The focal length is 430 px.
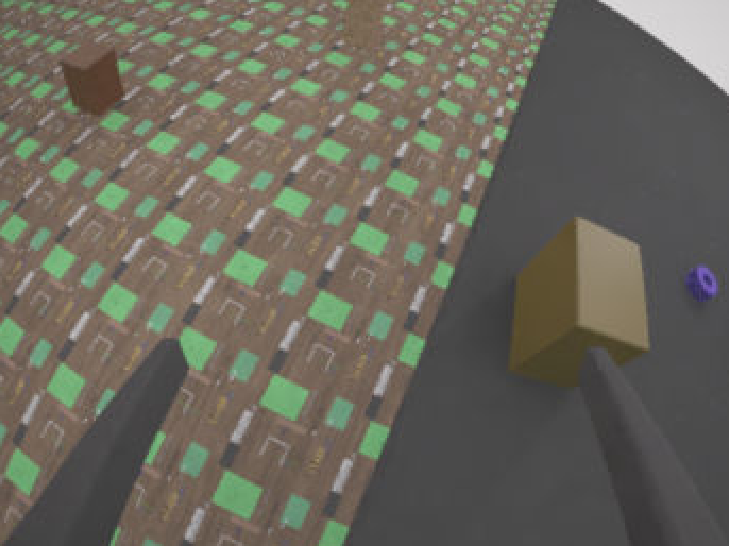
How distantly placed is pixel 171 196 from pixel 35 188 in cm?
60.6

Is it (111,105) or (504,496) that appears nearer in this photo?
(504,496)

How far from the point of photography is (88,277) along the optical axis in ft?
3.852

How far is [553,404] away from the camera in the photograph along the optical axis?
0.833 ft

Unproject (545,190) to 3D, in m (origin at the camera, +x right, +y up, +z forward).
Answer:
(0.160, 0.077, 0.355)

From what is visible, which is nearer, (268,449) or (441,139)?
(268,449)

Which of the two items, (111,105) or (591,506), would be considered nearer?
(591,506)

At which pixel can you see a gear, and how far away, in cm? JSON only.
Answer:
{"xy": [698, 285], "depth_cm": 32.4}

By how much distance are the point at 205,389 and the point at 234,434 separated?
0.483 ft

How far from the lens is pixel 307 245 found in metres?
1.368

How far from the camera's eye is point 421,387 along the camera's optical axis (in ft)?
0.807

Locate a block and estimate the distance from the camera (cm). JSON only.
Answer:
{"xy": [579, 304], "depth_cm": 19.9}

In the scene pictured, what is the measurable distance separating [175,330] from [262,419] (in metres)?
0.362

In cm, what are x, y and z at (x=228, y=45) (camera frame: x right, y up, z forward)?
(-69.7, 111.9, 185.1)

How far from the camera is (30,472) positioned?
85.8 cm

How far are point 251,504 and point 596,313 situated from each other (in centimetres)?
103.8

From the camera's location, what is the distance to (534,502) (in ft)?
0.718

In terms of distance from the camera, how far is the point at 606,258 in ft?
0.722

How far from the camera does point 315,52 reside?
75.71 inches
